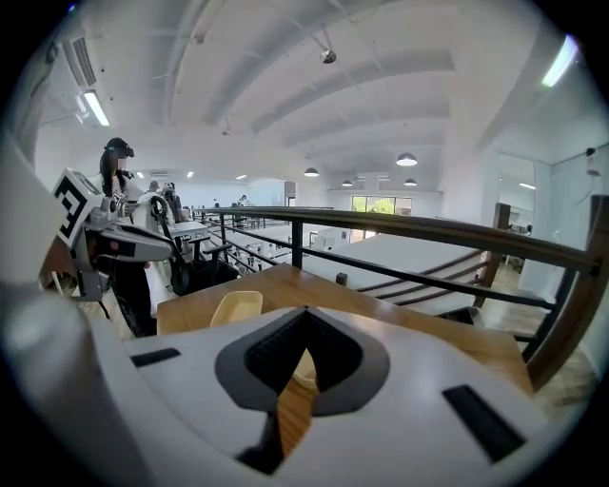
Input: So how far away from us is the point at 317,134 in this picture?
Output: 4.57 m
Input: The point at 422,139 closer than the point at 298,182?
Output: Yes
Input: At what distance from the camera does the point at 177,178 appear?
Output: 4.52 m
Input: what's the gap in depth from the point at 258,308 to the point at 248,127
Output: 3.79 m
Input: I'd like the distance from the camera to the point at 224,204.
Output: 5.74 m
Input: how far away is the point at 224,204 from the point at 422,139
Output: 8.08 m
